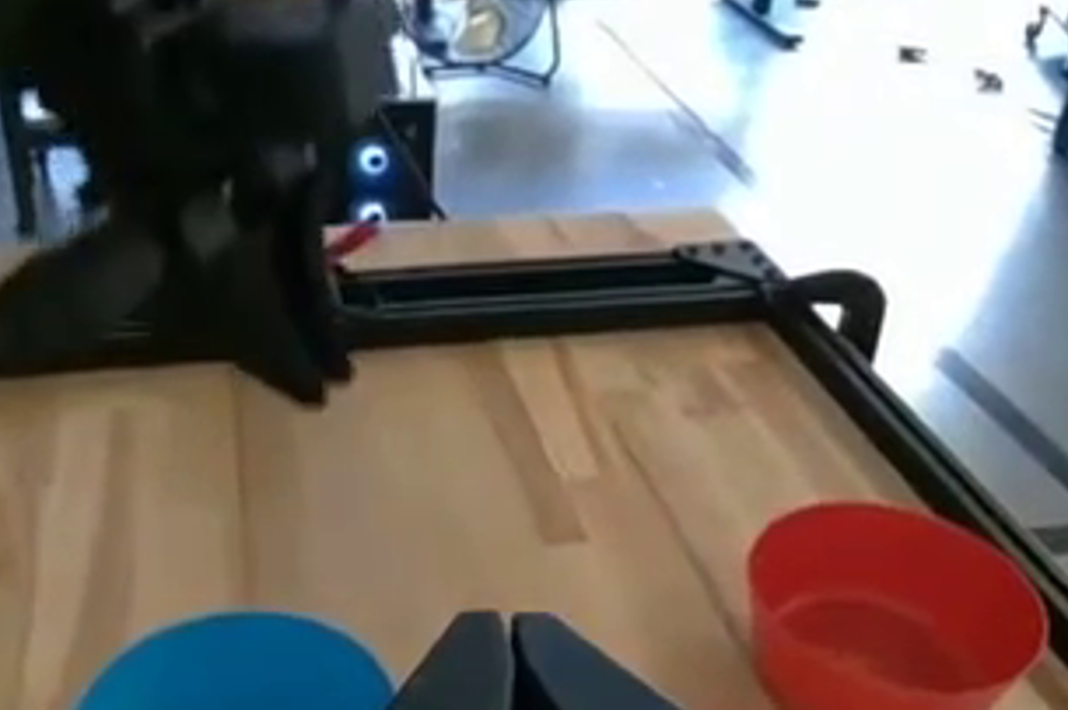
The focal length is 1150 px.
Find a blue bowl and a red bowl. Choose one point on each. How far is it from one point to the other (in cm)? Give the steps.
Blue bowl: pixel (232, 708), depth ≈ 44.7 cm
Red bowl: pixel (894, 606), depth ≈ 52.2 cm
Gap across the image ≈ 29.2 cm
Depth gap = 52.2 − 44.7 = 7.5 cm
Distance = √(gap across the image² + depth gap²) = √(29.2² + 7.5²) = 30.1 cm
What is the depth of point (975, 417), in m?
2.292
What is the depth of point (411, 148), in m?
2.376
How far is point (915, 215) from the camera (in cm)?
313.1
